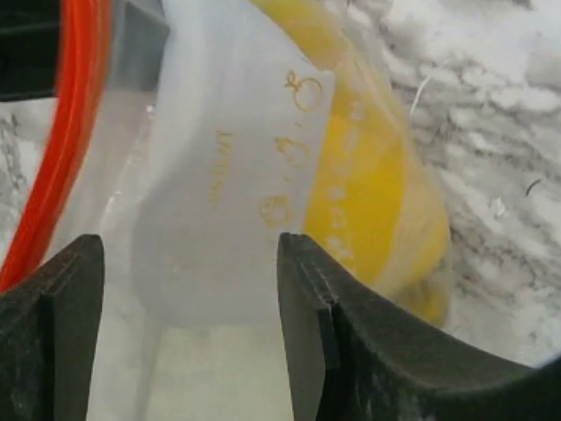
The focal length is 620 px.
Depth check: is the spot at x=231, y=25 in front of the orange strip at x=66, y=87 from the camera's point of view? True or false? False
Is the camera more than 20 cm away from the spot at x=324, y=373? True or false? False
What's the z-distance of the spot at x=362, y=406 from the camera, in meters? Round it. 0.08 m
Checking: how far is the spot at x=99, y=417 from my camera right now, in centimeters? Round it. 38 cm
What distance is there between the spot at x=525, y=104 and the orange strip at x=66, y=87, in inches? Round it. 11 in
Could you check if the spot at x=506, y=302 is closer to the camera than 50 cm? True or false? True
